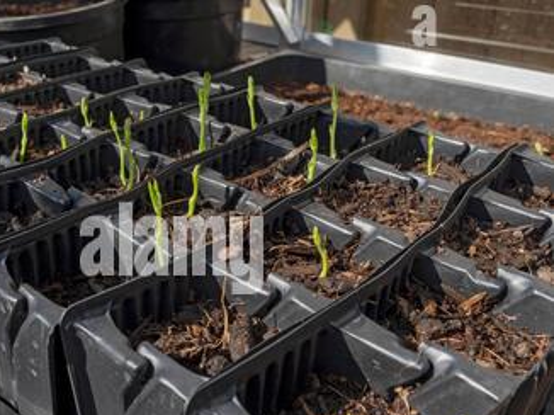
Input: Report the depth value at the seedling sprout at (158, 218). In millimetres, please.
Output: 323 millimetres
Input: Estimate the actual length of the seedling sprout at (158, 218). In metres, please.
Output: 0.028 metres
